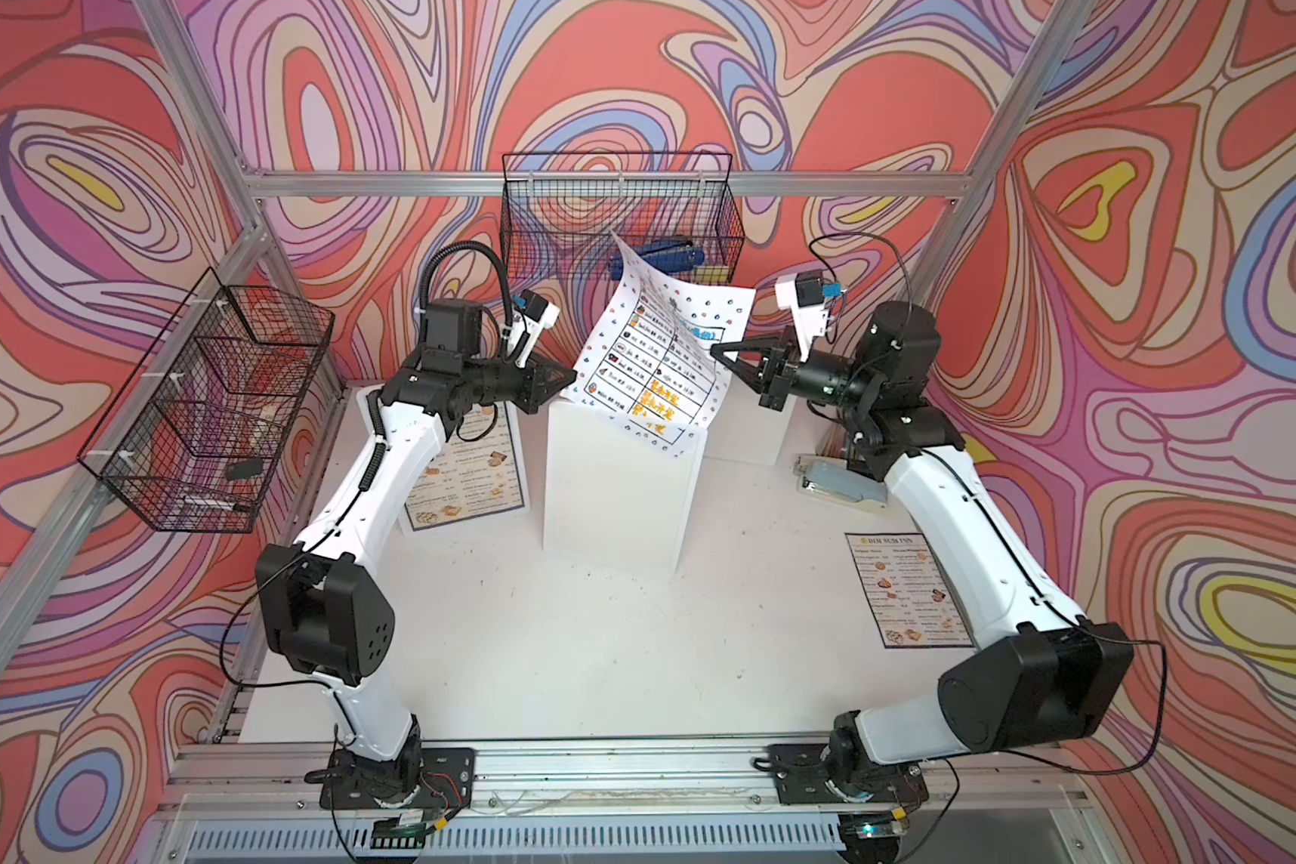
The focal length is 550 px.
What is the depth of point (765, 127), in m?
0.875
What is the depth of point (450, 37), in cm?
78.2
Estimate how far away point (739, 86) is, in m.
0.831
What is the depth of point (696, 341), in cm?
67.9
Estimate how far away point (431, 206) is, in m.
0.960
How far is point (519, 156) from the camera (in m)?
0.905
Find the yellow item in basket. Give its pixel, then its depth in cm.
(708, 272), 85.6 cm
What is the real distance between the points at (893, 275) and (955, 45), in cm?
38.0
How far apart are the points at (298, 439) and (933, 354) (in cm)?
107.8
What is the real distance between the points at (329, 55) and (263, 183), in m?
0.230
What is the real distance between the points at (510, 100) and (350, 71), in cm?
23.2
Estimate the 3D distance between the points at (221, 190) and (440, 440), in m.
0.648
